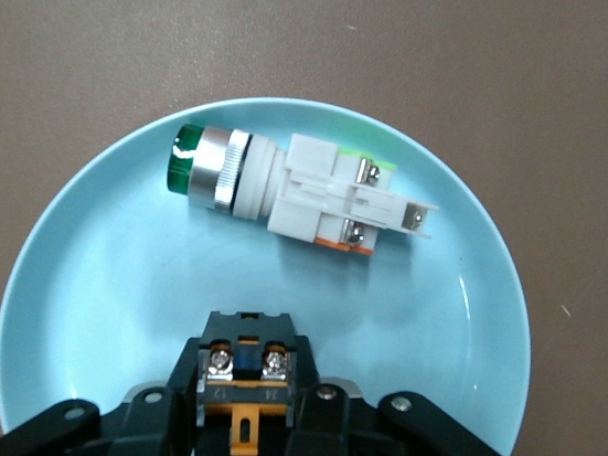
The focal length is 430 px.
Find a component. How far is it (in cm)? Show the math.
Pixel: (320, 192)
Opposite edges: (172, 151), (424, 221)
Span in pixels = sqrt((424 - 172)**2 + (221 - 151)**2) = 262 px
Physical span ~ 8.2 cm
Distance from the camera = focal length * physical span / span in pixels = 430 * 8.2 / 262 = 13.5 cm
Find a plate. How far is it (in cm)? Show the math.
Pixel: (124, 267)
Opposite edges: (18, 258), (519, 283)
Span in pixels = sqrt((519 - 18)**2 + (283 - 258)**2) = 502 px
Physical span ~ 17.2 cm
Distance from the camera = focal length * physical span / span in pixels = 430 * 17.2 / 502 = 14.7 cm
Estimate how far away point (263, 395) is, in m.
0.124
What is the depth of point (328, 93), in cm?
16.2
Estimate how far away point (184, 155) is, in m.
0.133
